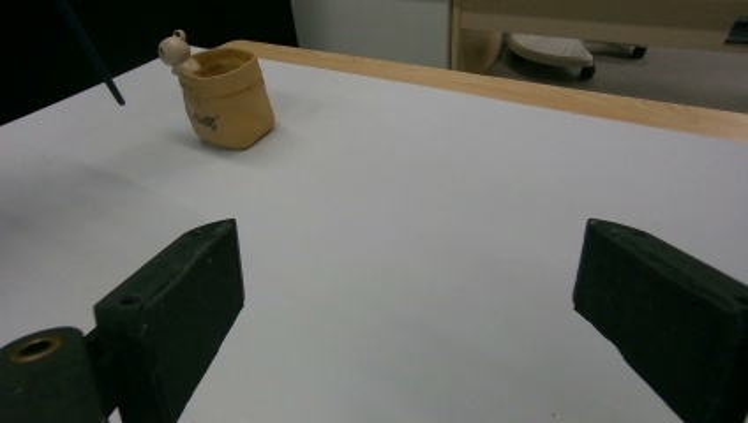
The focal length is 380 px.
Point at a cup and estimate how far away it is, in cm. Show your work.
Pixel: (224, 101)
Endpoints: (184, 102), (257, 67)
Size in pixels = √((257 - 184)² + (102 - 67)²) = 81 px
Physical size ≈ 7.8 cm
Distance from the camera = focal length · physical size / size in pixels = 380 · 7.8 / 81 = 36.6 cm
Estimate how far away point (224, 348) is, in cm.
21.9
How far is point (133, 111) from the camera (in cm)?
47.4
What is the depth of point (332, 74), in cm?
49.4
